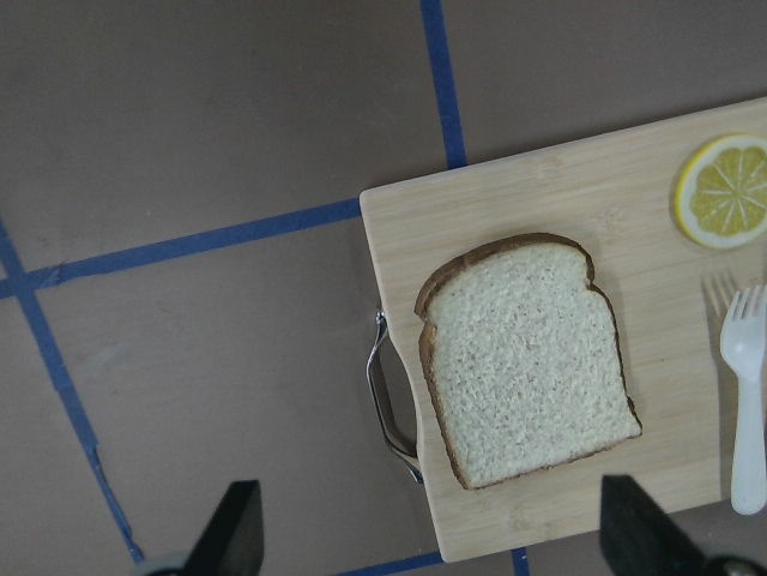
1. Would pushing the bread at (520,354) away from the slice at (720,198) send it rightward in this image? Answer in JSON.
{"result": "no"}
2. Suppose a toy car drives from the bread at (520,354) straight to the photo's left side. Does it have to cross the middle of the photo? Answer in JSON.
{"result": "yes"}
